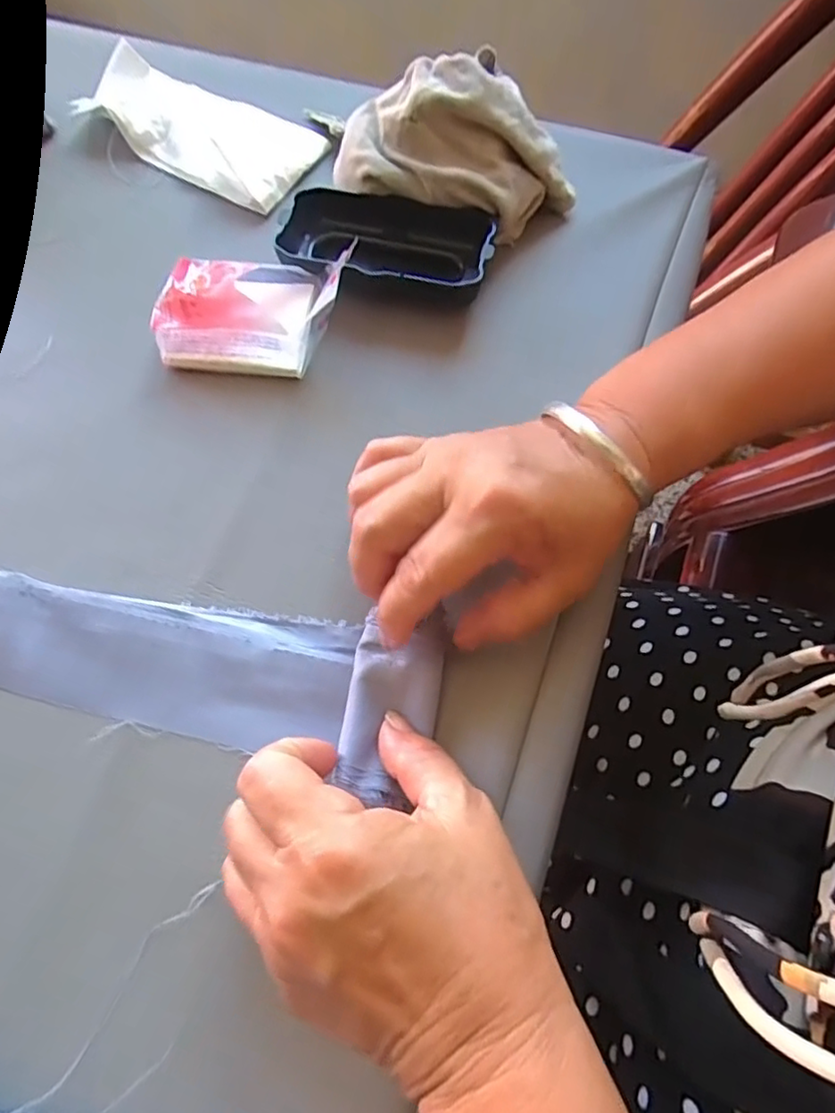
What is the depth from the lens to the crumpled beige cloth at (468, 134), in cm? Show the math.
Edge pixels: (333, 185), (572, 185)
Physical size parallel to the image plane ≈ 12.7 cm
Size in pixels = 572 − 333 = 239 px
Focal length ≈ 610 px
Distance = focal length × physical size ÷ size in pixels = 610 × 12.7 ÷ 239 = 32.4 cm
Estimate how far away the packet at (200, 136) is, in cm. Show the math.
Edge pixels: (97, 84), (299, 182)
Physical size parallel to the image plane ≈ 13.8 cm
Size in pixels = √((299 − 97)² + (182 − 84)²) = 225 px
Distance = focal length × physical size ÷ size in pixels = 610 × 13.8 ÷ 225 = 37.4 cm
